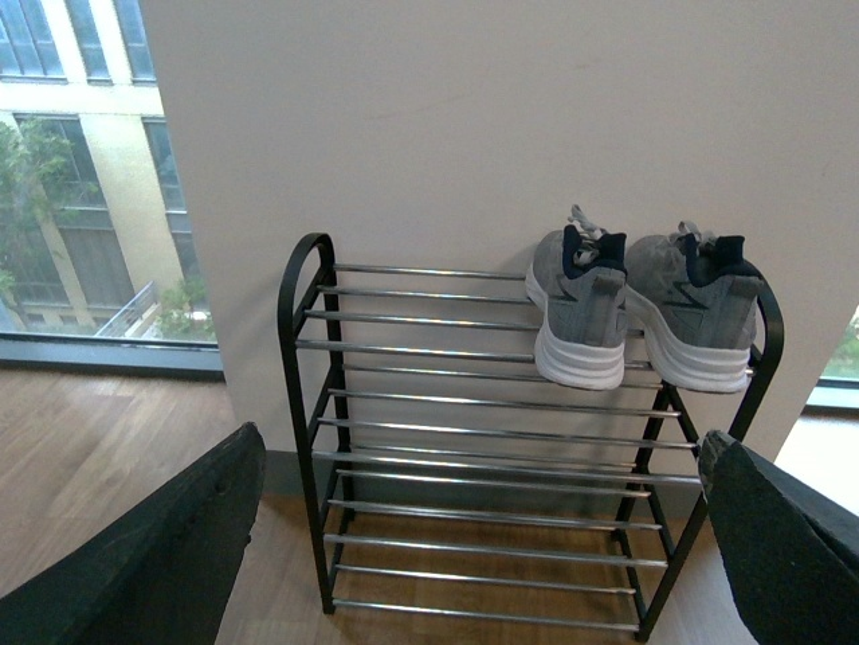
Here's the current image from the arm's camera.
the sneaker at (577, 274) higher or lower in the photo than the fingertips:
higher
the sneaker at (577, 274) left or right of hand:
right
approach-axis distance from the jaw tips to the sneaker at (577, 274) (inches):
13
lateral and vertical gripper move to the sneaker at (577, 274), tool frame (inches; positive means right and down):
5, 5
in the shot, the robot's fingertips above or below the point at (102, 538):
above
